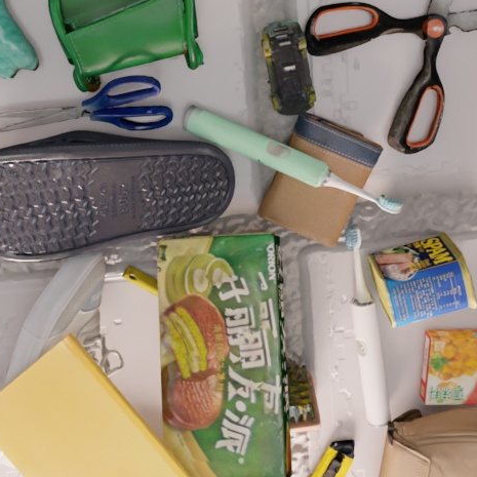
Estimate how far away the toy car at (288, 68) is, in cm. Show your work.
Edge pixels: (279, 21), (296, 115)
Physical span parallel to the image plane ~ 9.1 cm
Span in pixels = sqrt((296 - 279)**2 + (115 - 21)**2) = 96 px
Focal length ~ 940 px
Depth = focal length * physical span / span in pixels = 940 * 9.1 / 96 = 89.1 cm
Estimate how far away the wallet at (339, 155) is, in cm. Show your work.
Edge pixels: (345, 126), (297, 234)
Physical span parallel to the image plane ~ 11.6 cm
Span in pixels = sqrt((345 - 297)**2 + (234 - 126)**2) = 118 px
Depth = focal length * physical span / span in pixels = 940 * 11.6 / 118 = 92.4 cm
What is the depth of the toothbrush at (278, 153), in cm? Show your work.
Edge pixels: (184, 115), (400, 210)
Physical span parallel to the image plane ~ 22.4 cm
Span in pixels = sqrt((400 - 184)**2 + (210 - 115)**2) = 236 px
Depth = focal length * physical span / span in pixels = 940 * 22.4 / 236 = 89.2 cm
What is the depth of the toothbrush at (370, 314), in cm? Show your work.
Edge pixels: (353, 225), (378, 426)
Physical span parallel to the image plane ~ 20.8 cm
Span in pixels = sqrt((378 - 353)**2 + (426 - 225)**2) = 203 px
Depth = focal length * physical span / span in pixels = 940 * 20.8 / 203 = 96.3 cm
